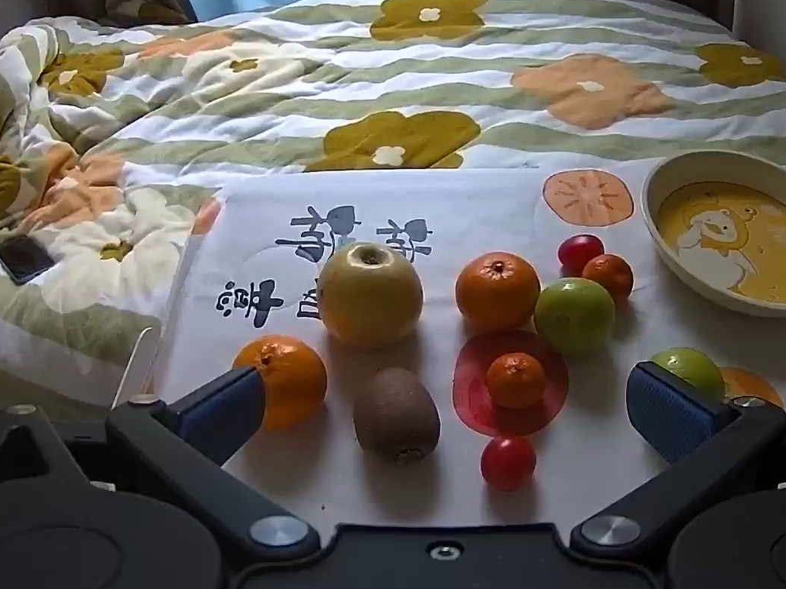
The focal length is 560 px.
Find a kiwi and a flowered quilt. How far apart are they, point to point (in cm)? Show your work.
Kiwi: pixel (398, 424), depth ≈ 30.7 cm
Flowered quilt: pixel (92, 139), depth ≈ 96.9 cm
Difference across the image ≈ 76.2 cm
Depth difference = 96.9 − 30.7 = 66.2 cm
Distance = √(difference across the image² + depth difference²) = √(76.2² + 66.2²) = 100.9 cm
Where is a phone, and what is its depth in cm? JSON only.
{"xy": [21, 254], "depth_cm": 73.7}
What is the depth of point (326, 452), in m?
0.329
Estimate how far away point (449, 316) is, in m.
0.409
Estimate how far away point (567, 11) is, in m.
1.260
